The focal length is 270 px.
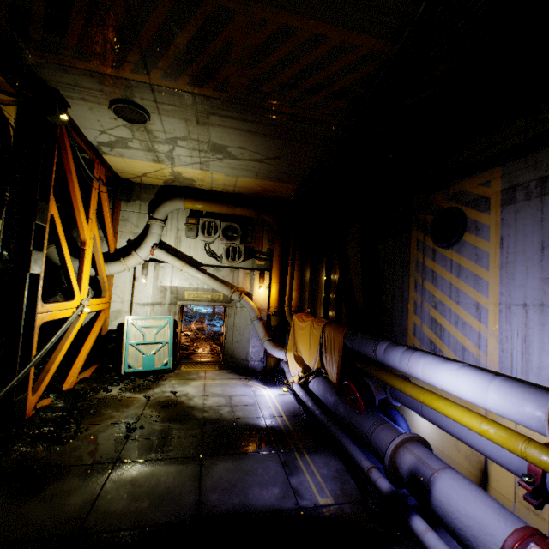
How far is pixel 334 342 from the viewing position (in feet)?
24.1

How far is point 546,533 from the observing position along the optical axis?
3.62 meters

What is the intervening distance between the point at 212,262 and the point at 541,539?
10.5m

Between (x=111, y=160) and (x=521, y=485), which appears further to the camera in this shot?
(x=111, y=160)

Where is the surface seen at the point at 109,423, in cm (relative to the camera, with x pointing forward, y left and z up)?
(630, 379, -342)

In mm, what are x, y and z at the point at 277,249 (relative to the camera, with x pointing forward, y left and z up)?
(11352, -124, 1046)

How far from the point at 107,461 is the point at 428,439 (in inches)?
244

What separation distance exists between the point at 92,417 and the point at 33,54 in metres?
7.44

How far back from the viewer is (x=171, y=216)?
1106 cm

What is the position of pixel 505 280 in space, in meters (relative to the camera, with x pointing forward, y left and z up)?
(4.39, -3.69, -0.09)

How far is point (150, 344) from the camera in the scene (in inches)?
391

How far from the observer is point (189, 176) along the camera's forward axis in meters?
9.84

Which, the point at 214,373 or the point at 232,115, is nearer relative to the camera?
the point at 232,115

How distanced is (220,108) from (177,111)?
1056mm

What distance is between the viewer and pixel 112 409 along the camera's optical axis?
6.98 m

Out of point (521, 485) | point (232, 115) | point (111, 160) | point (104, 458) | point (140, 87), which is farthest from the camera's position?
point (111, 160)

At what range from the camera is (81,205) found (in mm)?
7520

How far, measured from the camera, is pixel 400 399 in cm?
547

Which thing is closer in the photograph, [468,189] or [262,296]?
[468,189]

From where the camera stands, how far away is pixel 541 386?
9.78 feet

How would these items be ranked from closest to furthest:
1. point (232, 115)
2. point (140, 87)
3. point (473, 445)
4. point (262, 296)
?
point (473, 445) → point (140, 87) → point (232, 115) → point (262, 296)

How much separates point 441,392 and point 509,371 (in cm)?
149

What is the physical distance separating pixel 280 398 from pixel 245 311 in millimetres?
3953
